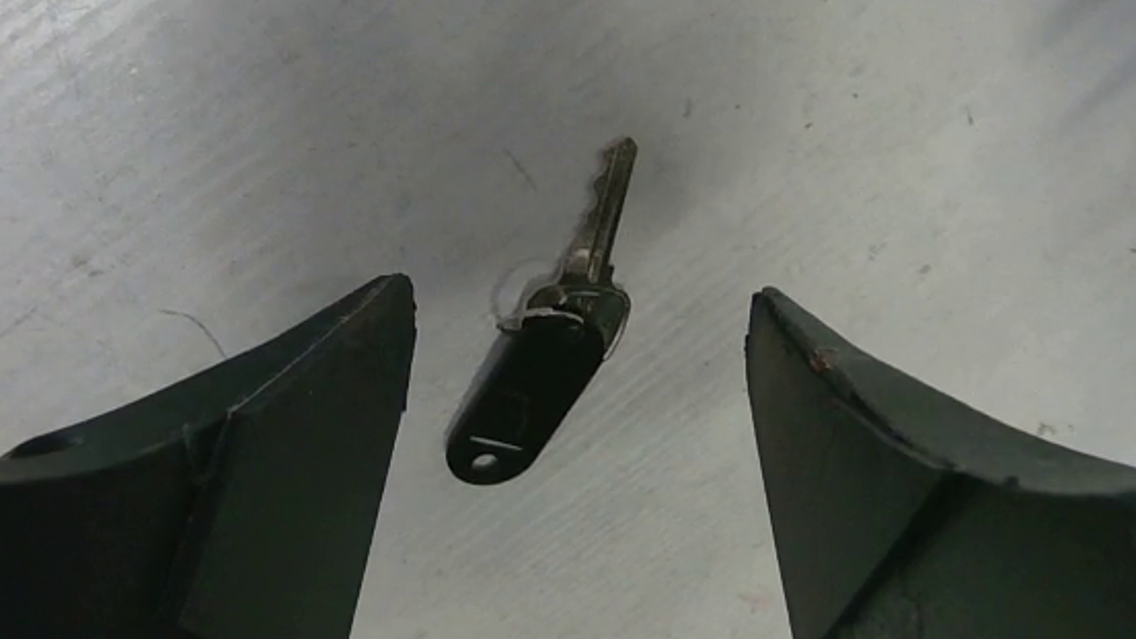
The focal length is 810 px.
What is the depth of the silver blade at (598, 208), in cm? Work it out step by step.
Real size ~ 3.0 cm
Edges: (584, 282), (612, 144)
Size in the image = sqrt((612 - 584)**2 + (282 - 144)**2) = 141 px
Depth = focal length * real size / size in the image = 810 * 3.0 / 141 = 17.2 cm
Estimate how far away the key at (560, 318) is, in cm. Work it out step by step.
Real size ~ 2.3 cm
Edges: (524, 296), (611, 349)
Size in the image = sqrt((611 - 524)**2 + (349 - 296)**2) = 102 px
Depth = focal length * real size / size in the image = 810 * 2.3 / 102 = 18.3 cm
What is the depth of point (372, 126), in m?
0.147
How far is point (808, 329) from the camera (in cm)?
11.8
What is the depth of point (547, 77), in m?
0.153
